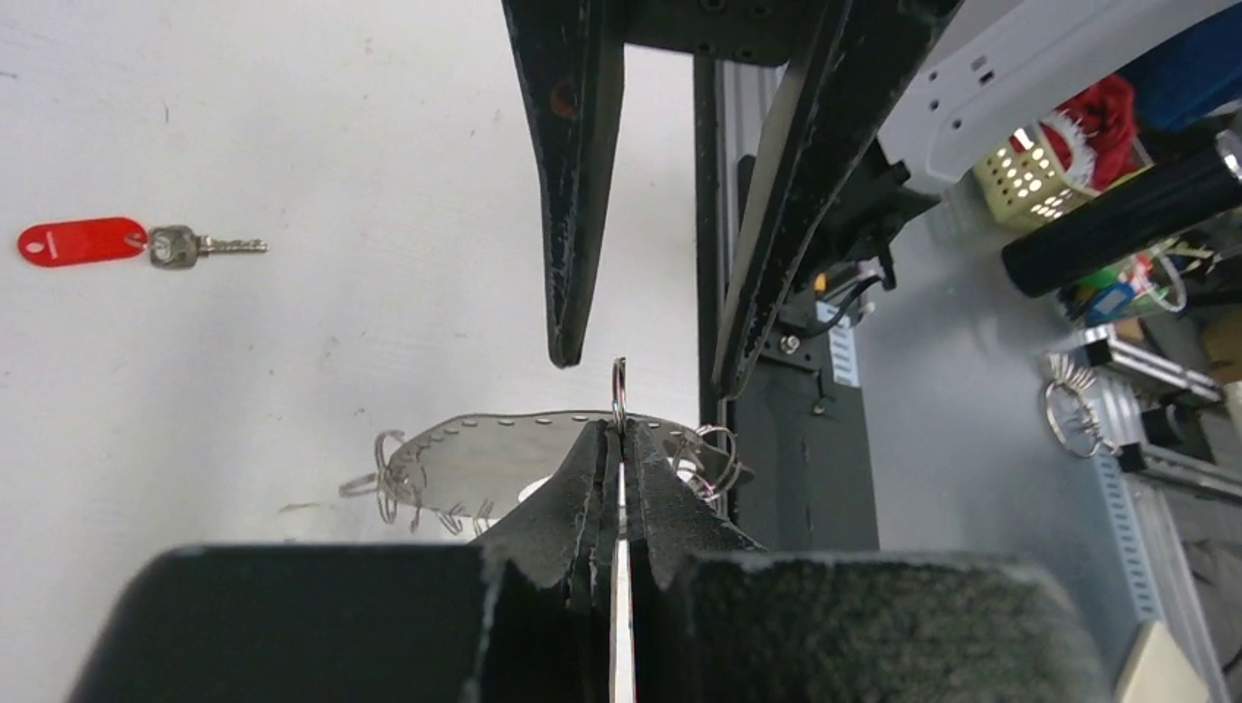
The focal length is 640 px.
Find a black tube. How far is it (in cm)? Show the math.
Pixel: (1121, 220)
Edges: (1115, 188), (1145, 247)
Apparent size = √((1145 − 1115)² + (247 − 188)²) = 66 px
Real size ≈ 6.5 cm
Depth = focal length × real size ÷ apparent size = 640 × 6.5 ÷ 66 = 63.0 cm
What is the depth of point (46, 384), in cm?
27.9
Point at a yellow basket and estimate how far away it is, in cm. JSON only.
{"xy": [1033, 169], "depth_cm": 70.3}
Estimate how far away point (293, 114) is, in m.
0.38
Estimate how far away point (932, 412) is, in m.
0.56
